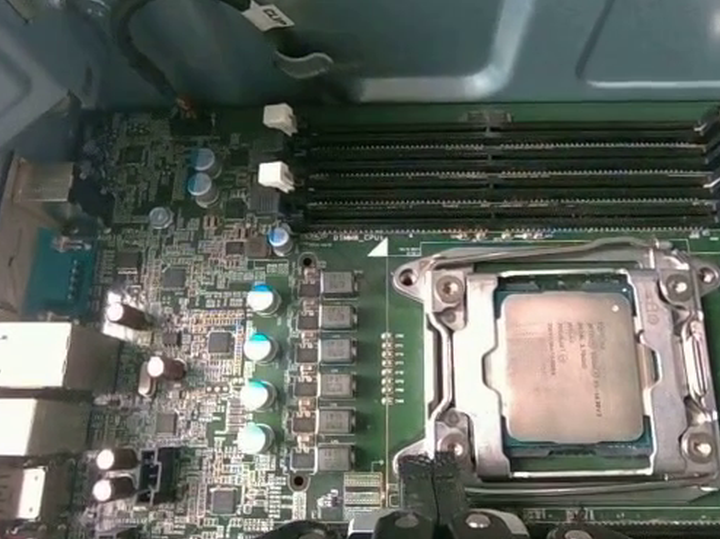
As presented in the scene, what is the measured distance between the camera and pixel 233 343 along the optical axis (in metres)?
0.182

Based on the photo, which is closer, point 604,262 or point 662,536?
point 662,536

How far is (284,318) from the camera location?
0.182 m

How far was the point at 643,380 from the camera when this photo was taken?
0.162 m

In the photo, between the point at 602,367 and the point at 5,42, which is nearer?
the point at 5,42

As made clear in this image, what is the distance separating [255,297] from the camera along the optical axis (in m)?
0.177

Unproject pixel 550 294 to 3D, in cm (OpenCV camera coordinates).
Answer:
(5.7, 0.8, 16.9)

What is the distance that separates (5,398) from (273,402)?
0.070m

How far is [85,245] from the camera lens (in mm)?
193

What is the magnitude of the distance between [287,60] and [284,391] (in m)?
0.101

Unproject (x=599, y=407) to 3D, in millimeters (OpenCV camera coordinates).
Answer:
(68, 39, 160)

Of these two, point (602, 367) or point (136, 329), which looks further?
point (136, 329)

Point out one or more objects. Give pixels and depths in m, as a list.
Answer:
- metal bracket (461,383): 0.167 m
- motherboard (368,383): 0.175 m
- cpu (573,370): 0.163 m

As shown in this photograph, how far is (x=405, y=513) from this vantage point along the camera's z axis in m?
0.114

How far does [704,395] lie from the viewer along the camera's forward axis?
161 mm

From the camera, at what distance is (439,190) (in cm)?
18.8

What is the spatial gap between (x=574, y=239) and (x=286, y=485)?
0.379ft

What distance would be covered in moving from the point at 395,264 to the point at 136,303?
84mm
